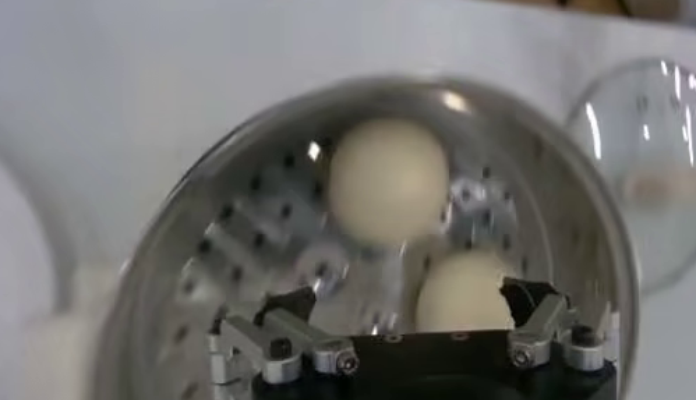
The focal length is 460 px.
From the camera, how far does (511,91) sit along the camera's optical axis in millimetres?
478

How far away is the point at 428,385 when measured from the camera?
0.14 meters

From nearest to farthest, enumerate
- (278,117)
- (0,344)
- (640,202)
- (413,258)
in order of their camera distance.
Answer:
(278,117), (413,258), (0,344), (640,202)

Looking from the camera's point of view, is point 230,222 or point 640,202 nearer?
point 230,222

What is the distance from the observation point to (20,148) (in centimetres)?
36.5

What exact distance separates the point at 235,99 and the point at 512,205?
0.25 m

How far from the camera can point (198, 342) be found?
279 mm

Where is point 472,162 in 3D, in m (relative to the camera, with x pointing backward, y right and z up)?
(-0.303, 0.084, 0.025)

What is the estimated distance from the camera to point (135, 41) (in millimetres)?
373

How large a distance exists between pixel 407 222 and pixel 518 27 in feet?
1.06

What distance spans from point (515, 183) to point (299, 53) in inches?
8.74

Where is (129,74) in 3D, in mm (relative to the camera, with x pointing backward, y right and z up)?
(-376, -173, 100)

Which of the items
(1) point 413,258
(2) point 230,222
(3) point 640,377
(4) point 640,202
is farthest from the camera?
(3) point 640,377

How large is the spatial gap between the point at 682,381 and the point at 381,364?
0.67 m

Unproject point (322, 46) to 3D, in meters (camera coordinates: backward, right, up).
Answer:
(-0.415, -0.022, 0.139)

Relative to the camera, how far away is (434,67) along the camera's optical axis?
0.45 meters

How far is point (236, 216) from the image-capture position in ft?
0.89

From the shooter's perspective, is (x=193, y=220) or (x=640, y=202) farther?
(x=640, y=202)

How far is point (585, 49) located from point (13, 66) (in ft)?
1.77

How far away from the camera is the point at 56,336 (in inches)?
8.41

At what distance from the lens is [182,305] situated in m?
0.27

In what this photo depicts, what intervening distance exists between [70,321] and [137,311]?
0.105ft

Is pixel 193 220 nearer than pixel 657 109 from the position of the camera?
Yes
